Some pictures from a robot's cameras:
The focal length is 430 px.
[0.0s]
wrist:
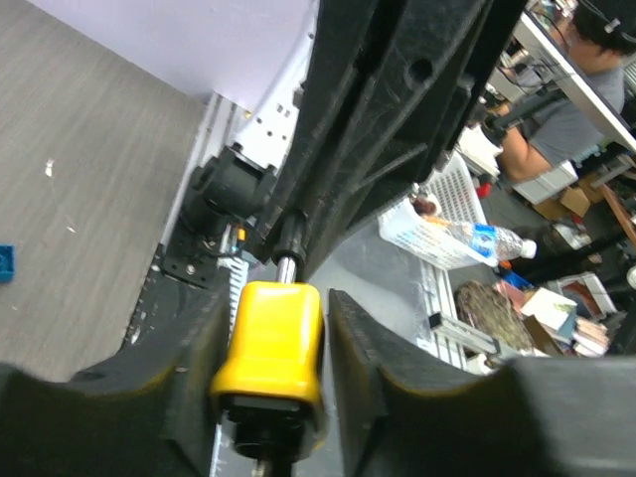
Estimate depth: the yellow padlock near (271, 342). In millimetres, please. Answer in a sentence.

The photo places the yellow padlock near (271, 342) at a depth of 110 mm.

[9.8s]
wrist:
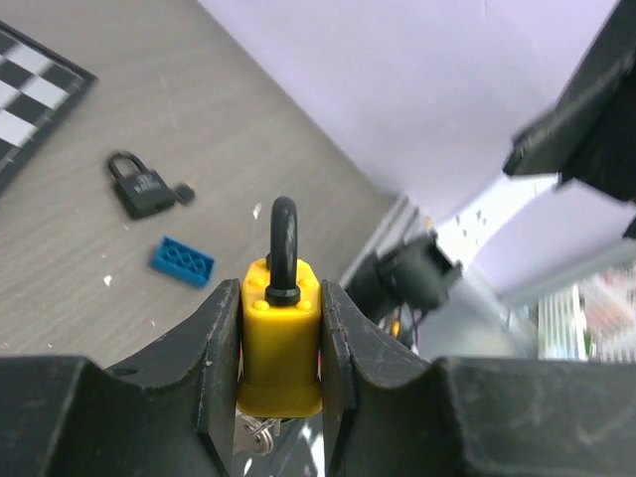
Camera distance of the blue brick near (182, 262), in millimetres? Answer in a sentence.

The range from the camera to the blue brick near (182, 262) is 453 mm.

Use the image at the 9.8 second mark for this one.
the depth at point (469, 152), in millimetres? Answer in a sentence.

The depth of point (469, 152) is 757 mm.

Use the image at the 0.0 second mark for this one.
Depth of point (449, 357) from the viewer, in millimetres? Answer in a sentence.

Point (449, 357) sits 785 mm from the camera.

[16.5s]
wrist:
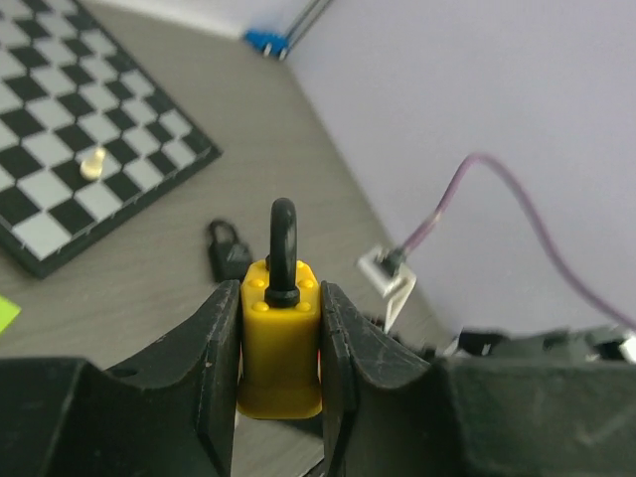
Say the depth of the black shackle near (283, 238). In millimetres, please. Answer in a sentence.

The distance from the camera to the black shackle near (283, 238) is 121 mm.

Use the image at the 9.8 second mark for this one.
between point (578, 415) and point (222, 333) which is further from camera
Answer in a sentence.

When point (578, 415) and point (222, 333) are compared by camera distance, the farther is point (222, 333).

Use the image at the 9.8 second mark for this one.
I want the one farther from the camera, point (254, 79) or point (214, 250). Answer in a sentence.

Of point (254, 79) and point (214, 250), the more remote from the camera is point (254, 79).

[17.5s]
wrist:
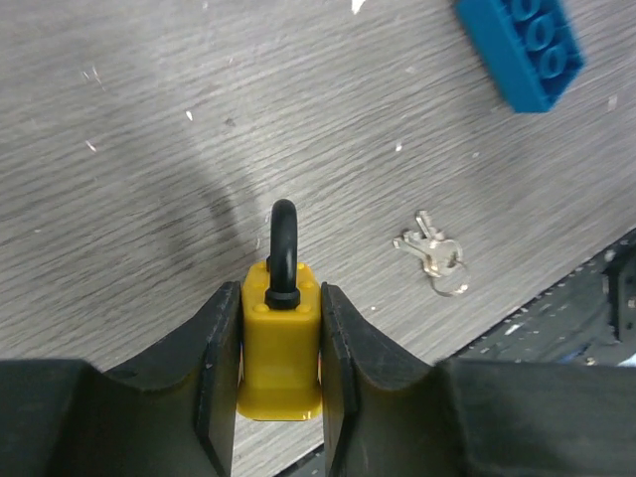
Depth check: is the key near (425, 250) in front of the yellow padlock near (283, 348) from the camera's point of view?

no

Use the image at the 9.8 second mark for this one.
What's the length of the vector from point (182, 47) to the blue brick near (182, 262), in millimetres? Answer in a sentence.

Taking depth into account, point (182, 47) and the blue brick near (182, 262) are 419 mm apart.

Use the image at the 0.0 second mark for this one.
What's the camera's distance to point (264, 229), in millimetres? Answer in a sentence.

The camera sees point (264, 229) at a depth of 152 mm.

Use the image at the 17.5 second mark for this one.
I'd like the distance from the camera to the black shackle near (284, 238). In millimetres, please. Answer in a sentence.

The black shackle near (284, 238) sits 121 mm from the camera.

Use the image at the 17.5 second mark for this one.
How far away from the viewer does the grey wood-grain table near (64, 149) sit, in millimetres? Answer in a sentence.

From the look of it, the grey wood-grain table near (64, 149) is 132 mm from the camera.

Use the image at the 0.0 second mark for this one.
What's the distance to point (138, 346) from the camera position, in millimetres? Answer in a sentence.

The distance between the camera and point (138, 346) comes out to 88 mm.

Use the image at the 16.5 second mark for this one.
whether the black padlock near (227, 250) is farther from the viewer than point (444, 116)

no

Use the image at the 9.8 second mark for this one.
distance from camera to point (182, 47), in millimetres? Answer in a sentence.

From the lens, point (182, 47) is about 688 mm away.

